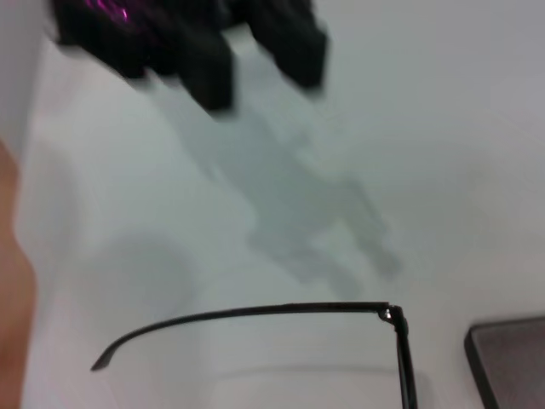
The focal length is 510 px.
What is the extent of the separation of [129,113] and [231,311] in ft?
0.57

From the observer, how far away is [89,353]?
27.6 centimetres

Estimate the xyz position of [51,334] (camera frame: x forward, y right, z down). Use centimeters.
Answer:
(28.2, -12.3, 7.0)

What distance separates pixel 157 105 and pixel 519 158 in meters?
0.26

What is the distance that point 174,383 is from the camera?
0.27 meters

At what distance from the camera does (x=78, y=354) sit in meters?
0.28

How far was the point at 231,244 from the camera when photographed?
0.31 meters

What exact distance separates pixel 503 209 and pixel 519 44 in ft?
0.52

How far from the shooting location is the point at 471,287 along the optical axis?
0.973ft

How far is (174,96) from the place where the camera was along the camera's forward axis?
386 mm

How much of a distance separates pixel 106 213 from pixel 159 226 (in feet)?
0.12

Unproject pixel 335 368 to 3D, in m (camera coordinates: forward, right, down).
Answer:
(0.272, 0.030, 0.085)

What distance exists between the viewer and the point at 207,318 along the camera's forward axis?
0.943ft

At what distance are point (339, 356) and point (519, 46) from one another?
0.29 meters

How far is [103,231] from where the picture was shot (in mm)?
320

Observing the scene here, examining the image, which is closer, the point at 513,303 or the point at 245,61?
the point at 513,303

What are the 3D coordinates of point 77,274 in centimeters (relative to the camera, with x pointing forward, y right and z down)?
(30.3, -11.7, 4.0)

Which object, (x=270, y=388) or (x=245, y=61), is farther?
(x=245, y=61)

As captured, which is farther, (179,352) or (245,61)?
(245,61)

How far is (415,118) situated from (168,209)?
0.18m

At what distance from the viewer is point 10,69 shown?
0.41 meters
